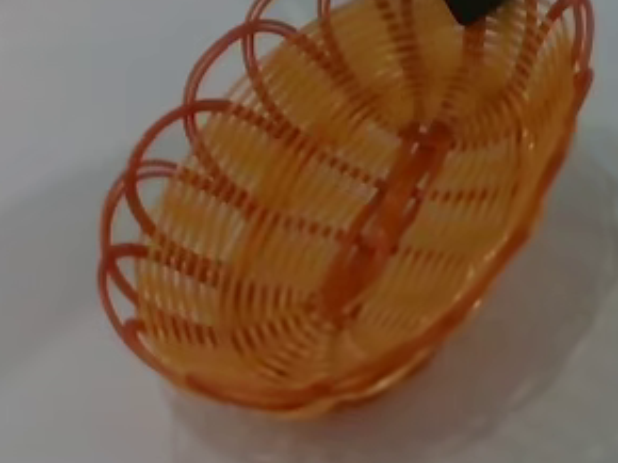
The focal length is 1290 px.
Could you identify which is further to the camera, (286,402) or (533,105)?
(533,105)

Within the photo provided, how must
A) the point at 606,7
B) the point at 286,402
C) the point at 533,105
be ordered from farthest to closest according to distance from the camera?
the point at 606,7 > the point at 533,105 > the point at 286,402

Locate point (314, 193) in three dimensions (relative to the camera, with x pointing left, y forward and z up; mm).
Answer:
(-2, 421, 13)

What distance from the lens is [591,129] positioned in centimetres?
47.0

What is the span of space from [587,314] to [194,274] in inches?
4.68

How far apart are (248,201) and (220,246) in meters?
0.021

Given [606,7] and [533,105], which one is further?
[606,7]

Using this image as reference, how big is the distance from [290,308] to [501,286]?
67 mm

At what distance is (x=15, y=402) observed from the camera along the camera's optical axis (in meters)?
0.378

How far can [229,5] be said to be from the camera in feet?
1.911

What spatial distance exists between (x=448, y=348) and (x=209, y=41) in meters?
0.226

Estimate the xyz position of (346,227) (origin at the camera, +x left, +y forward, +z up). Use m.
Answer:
(-0.012, 0.412, 0.001)

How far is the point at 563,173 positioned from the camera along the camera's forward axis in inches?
17.62

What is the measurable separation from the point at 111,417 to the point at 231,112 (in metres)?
0.112

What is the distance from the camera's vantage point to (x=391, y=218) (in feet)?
1.355

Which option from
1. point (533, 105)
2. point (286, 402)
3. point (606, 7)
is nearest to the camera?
point (286, 402)

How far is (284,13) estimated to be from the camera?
1.860 feet

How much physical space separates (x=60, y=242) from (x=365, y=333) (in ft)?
0.410

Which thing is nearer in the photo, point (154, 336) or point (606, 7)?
point (154, 336)

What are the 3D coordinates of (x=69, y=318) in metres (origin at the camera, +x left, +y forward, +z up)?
(0.074, 0.406, -0.027)

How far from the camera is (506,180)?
39.6 centimetres

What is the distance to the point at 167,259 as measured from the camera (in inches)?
15.42

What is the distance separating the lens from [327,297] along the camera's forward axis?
15.31 inches
